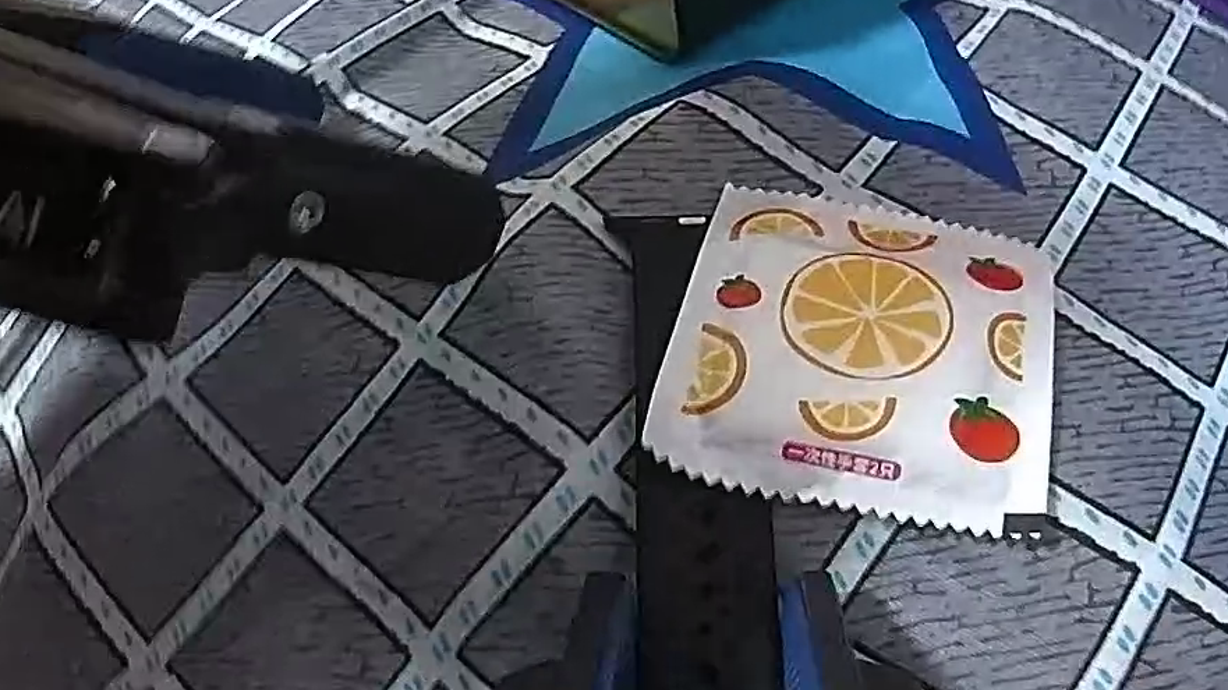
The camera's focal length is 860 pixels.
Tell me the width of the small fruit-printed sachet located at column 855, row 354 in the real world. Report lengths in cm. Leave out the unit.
6.5
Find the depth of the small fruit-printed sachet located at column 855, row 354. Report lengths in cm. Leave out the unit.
14.1
